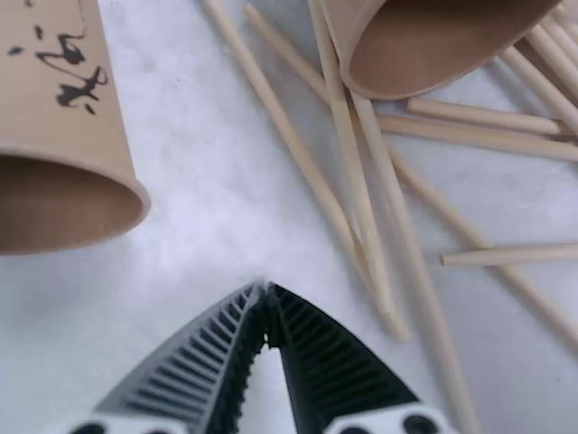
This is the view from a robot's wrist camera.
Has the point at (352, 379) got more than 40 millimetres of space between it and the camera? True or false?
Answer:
true
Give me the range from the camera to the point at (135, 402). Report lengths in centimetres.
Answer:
8.2 centimetres
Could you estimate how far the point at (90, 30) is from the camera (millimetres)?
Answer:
113 millimetres
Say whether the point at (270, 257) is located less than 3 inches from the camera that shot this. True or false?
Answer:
false
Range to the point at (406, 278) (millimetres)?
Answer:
134 millimetres
